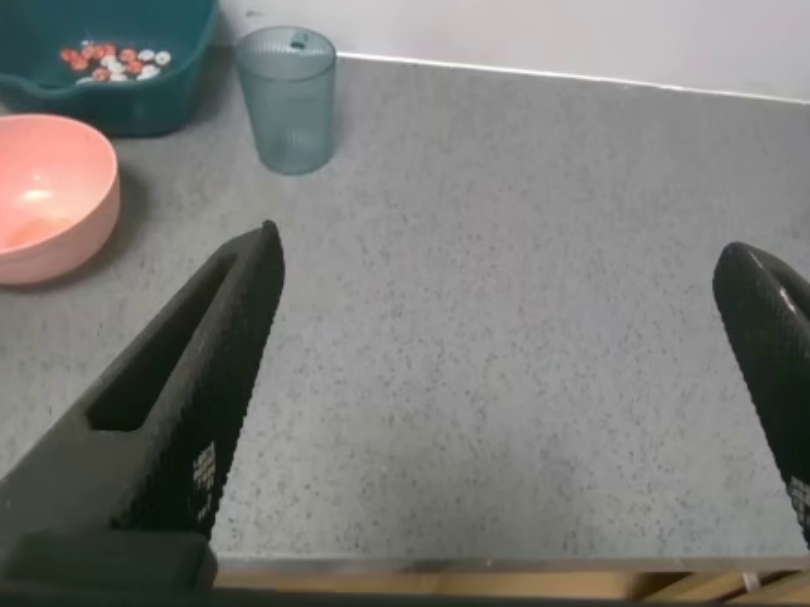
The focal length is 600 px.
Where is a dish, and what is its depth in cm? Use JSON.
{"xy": [81, 46], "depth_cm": 63.1}
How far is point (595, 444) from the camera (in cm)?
43.2
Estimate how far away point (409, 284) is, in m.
0.504
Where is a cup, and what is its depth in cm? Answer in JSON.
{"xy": [288, 96], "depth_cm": 49.2}
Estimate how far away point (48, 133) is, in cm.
47.4
